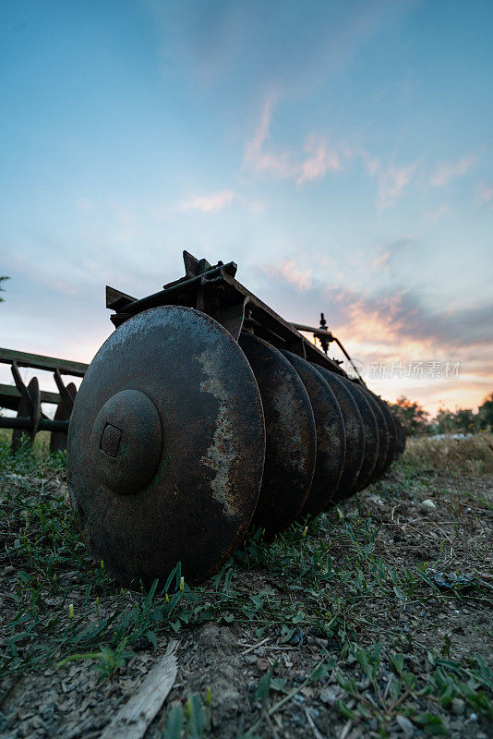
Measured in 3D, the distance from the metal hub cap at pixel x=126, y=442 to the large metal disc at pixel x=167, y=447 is 7.9 cm.
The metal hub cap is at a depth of 81.7 cm.
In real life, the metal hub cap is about 19.9 cm long.
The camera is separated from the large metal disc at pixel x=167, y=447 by 81.1 cm.
